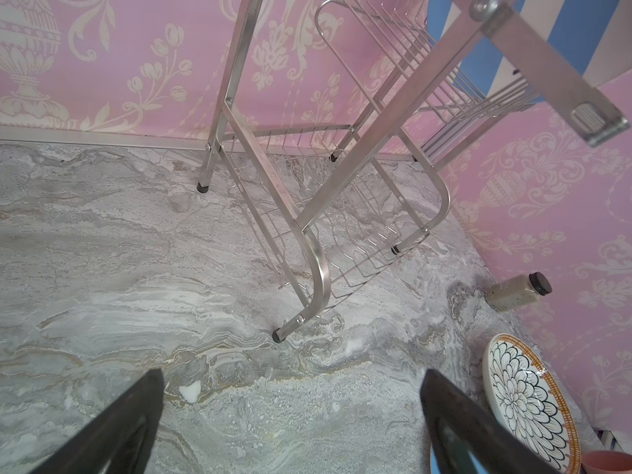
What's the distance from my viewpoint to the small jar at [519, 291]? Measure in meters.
about 0.590 meters
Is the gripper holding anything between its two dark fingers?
No, there is nothing held between the fingers.
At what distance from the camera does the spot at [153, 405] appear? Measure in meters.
about 0.083 meters
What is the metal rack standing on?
the grey marbled surface
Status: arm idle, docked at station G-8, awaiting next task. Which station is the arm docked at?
G-8
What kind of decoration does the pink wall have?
It has a pale pattern of flowers, leaves and urns.
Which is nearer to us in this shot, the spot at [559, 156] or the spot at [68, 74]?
the spot at [68, 74]
